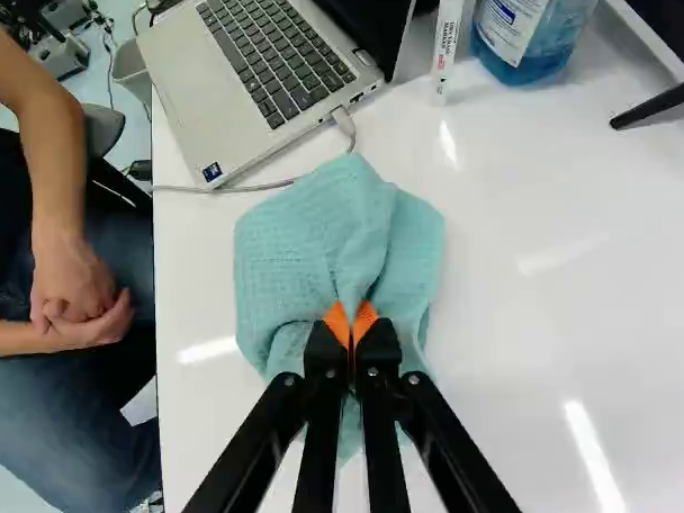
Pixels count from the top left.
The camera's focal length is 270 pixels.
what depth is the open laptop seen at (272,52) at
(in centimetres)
31.4 cm
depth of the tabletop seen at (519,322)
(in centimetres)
19.3 cm
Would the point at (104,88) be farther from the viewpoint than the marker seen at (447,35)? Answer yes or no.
yes
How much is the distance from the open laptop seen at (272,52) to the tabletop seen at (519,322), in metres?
0.372 m
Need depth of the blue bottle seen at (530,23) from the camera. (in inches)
8.1 in
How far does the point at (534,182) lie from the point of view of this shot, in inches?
8.8 in
